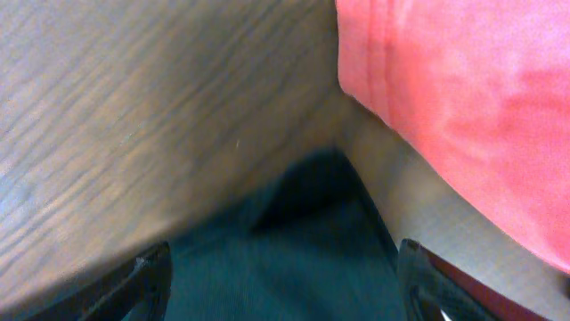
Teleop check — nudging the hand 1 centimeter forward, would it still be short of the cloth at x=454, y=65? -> Yes
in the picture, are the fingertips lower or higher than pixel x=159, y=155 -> Lower
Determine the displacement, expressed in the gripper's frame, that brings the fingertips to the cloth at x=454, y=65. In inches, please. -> 2.3 right, 2.3 up, 1.2 forward
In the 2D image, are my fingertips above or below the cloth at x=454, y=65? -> Below
